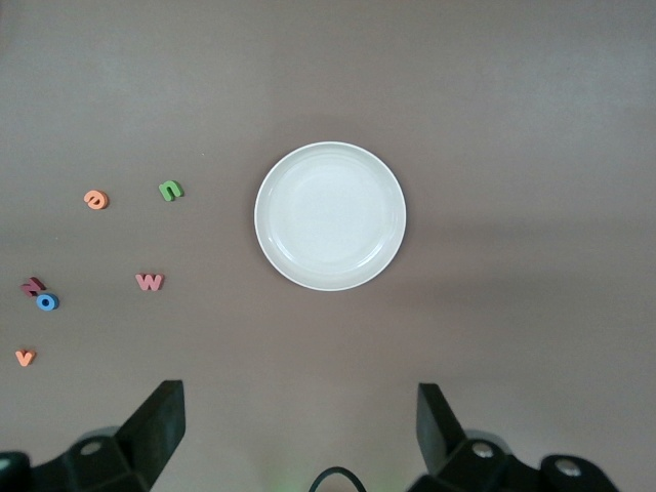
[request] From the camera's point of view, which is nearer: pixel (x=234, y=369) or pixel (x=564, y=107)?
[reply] pixel (x=564, y=107)
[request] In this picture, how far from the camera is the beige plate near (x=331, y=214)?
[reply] about 536 mm
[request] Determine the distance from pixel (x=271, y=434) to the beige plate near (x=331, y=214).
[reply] about 369 mm
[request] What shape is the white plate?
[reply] The white plate is round.
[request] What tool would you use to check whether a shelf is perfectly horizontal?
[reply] A spirit level
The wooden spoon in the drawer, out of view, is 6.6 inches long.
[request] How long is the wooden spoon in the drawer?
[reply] The wooden spoon is 6.6 inches long.
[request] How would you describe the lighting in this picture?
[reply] The lighting is soft and fairly dim, with only faint shadows on the surface.
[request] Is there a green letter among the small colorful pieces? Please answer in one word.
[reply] Yes
